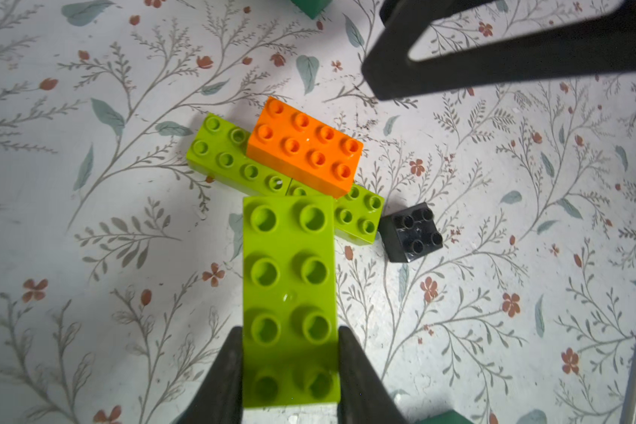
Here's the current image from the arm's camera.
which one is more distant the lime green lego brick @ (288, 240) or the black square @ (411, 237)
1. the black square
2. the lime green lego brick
1. the black square
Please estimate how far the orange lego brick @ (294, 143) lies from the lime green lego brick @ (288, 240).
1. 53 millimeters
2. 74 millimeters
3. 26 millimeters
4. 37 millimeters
2. 74 millimeters
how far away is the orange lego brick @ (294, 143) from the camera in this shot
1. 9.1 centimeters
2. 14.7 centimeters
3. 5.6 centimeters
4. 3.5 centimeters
2. 14.7 centimeters
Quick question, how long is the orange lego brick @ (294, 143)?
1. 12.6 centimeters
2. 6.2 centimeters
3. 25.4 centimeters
2. 6.2 centimeters
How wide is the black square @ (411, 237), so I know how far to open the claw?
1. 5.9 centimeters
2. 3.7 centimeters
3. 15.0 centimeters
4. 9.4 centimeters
2. 3.7 centimeters
